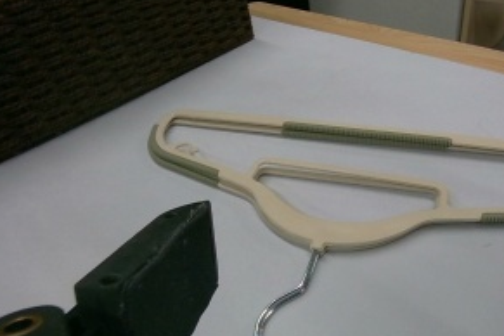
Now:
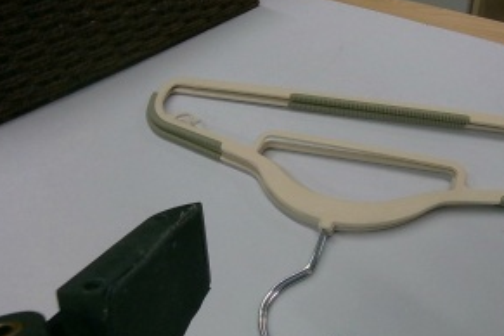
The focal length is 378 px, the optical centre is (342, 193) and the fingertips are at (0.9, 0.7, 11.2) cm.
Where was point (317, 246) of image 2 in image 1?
[309, 266]
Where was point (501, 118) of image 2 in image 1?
[482, 140]
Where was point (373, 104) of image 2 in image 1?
[361, 130]
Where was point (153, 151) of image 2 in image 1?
[153, 180]
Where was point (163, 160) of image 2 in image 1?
[164, 188]
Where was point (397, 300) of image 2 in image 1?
[386, 314]
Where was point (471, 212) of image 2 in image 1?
[455, 229]
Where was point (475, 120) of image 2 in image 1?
[457, 142]
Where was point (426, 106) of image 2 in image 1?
[411, 130]
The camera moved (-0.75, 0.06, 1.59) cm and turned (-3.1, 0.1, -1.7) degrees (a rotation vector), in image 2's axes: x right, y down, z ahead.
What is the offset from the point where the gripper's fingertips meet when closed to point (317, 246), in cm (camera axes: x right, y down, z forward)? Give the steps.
In image 1: (309, 266)
Lens distortion: small
Without the rotation = (309, 266) rotated by (3.1, -0.1, 1.7) degrees = (307, 244)
Parallax in x = 307 − 317 = -10 px
Pixels from centre = 307 − 342 = -35 px
Depth = (focal length × move right − pixels from centre × move ahead) / parallax = (378 × (-0.75) − (-35) × 1.59) / (-10) = (-283.5 − (-55.65)) / (-10) = -227.85 / (-10) = 22.8 cm
Right of the camera = (x − centre x) × depth / focal length = (317 − 342) × 22.8 / 378 = -1.5 cm
Down from the camera = (y − centre y) × depth / focal length = (246 − 193) × 22.8 / 378 = 3.2 cm
Offset = (right, down, depth) − fingertips = (-1.5, 3.2, 22.8) − (0.9, 0.7, 11.2) = (-2.4, 2.5, 11.6) cm
Is that point where the fingertips would close? no
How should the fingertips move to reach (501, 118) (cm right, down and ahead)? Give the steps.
In image 1: (482, 140)
Lens distortion: small
Without the rotation = (482, 140) rotated by (3.1, -0.1, 1.7) degrees = (484, 123)
Parallax in x = 484 − 501 = -17 px
Pixels from centre = 484 − 342 = 142 px
Depth = (focal length × move right − pixels from centre × move ahead) / parallax = (378 × (-0.75) − 142 × 1.59) / (-17) = (-283.5 − 225.78) / (-17) = -509.28 / (-17) = 30.0 cm
Right of the camera = (x − centre x) × depth / focal length = (501 − 342) × 30.0 / 378 = 12.6 cm
Down from the camera = (y − centre y) × depth / focal length = (118 − 193) × 30.0 / 378 = -6.0 cm
Offset = (right, down, depth) − fingertips = (12.6, -6.0, 30.0) − (0.9, 0.7, 11.2) = (11.7, -6.7, 18.8) cm
Is that point where the fingertips would close? no
